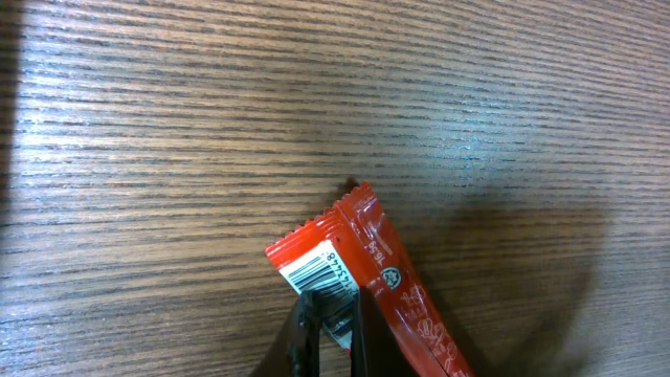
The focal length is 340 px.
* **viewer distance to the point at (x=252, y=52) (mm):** 79
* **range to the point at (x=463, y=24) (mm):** 96
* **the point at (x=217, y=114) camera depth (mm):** 80
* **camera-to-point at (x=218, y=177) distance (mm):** 83
